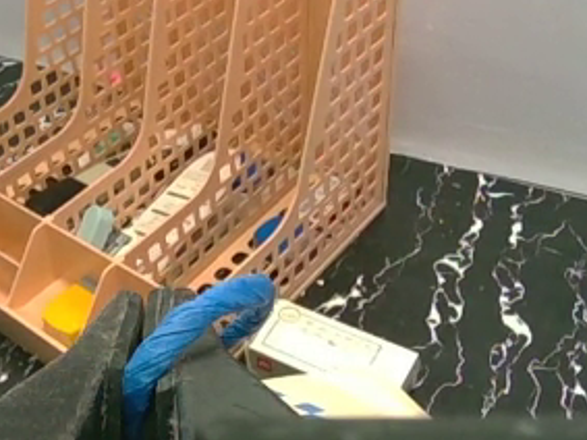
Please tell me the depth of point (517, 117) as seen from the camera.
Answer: approximately 30.8 inches
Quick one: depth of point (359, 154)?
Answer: approximately 26.9 inches
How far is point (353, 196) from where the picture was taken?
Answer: approximately 27.8 inches
